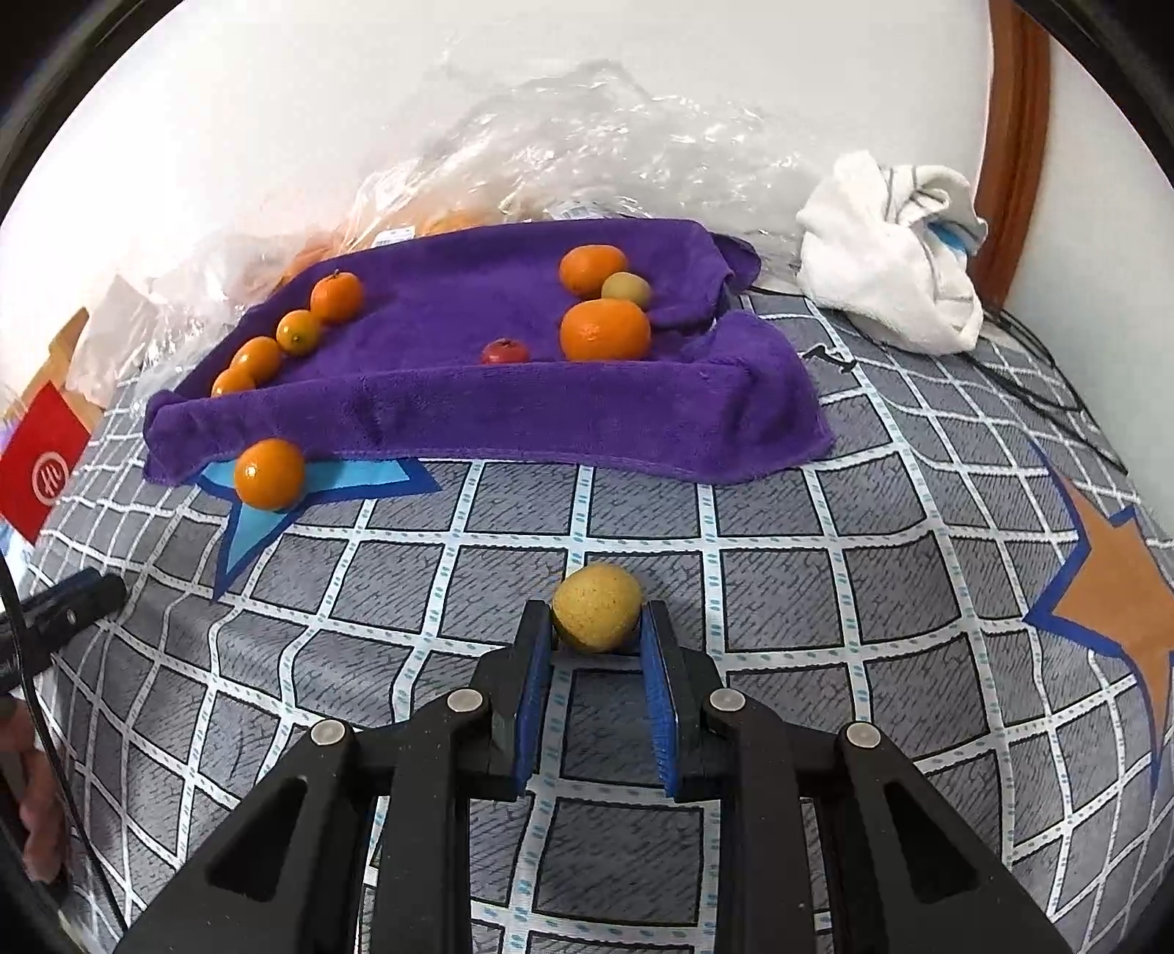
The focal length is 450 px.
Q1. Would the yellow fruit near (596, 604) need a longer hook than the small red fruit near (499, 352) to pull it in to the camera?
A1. no

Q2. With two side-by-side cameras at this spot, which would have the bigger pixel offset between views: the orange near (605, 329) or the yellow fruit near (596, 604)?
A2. the yellow fruit

